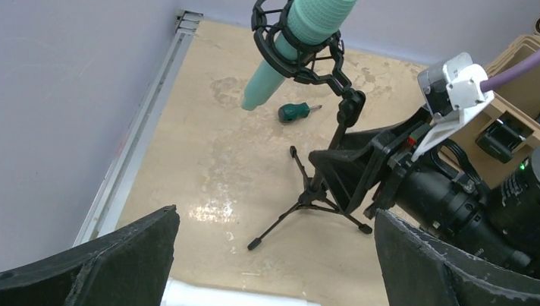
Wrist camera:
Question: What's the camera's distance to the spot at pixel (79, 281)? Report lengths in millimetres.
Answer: roughly 79mm

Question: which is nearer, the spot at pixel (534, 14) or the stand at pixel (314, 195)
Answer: the stand at pixel (314, 195)

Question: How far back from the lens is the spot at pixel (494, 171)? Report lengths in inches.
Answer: roughly 21.5in

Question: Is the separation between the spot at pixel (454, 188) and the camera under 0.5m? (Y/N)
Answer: Y

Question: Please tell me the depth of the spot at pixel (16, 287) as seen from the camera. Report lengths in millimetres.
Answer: roughly 64mm

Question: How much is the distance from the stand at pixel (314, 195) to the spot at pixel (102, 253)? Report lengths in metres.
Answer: roughly 0.399m

